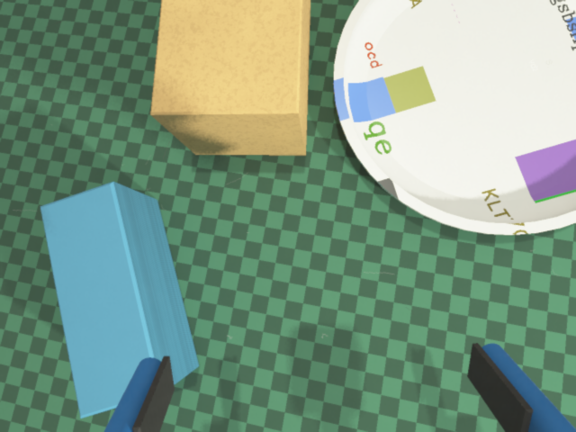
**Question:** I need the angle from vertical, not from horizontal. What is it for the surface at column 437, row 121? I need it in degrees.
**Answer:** 90

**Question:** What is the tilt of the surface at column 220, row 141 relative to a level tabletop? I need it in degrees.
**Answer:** 90

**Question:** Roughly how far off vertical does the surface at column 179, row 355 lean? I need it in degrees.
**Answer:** 0

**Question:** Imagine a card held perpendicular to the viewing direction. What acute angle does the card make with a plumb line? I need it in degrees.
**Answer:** 80

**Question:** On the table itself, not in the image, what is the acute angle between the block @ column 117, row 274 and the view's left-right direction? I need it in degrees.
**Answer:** 73

